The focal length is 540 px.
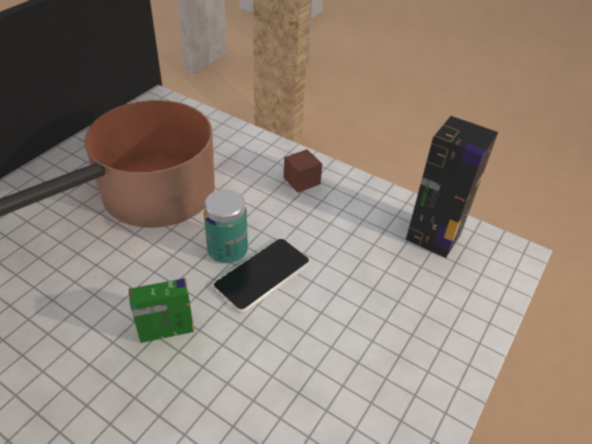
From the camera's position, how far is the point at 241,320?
0.75 metres

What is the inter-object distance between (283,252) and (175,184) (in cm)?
19.5

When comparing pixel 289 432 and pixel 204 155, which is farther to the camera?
pixel 204 155

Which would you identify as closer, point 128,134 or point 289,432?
point 289,432

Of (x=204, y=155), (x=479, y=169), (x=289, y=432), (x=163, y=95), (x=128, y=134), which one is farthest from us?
(x=163, y=95)

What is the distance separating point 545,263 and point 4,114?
90.8cm

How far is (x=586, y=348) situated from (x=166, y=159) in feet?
4.98

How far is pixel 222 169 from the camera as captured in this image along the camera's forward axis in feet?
3.23

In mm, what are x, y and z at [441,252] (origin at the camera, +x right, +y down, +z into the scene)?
(226, 48, 851)

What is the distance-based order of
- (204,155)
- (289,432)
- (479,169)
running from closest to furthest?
(289,432) → (479,169) → (204,155)

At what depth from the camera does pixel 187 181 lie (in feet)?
2.74

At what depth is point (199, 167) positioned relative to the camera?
843 millimetres

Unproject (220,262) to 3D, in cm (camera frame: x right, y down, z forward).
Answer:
(-11.4, 6.1, 81.8)

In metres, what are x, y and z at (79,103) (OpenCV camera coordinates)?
(-0.410, -0.225, 1.020)

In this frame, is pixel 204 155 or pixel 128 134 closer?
pixel 204 155

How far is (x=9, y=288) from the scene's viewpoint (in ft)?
2.54

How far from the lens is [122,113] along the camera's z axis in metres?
0.92

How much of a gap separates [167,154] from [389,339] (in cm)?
53.3

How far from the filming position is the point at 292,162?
3.057ft

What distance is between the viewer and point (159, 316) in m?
0.69

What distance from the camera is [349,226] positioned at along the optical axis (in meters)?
0.90

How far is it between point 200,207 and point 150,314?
0.26 metres

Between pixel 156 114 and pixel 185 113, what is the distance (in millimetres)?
54
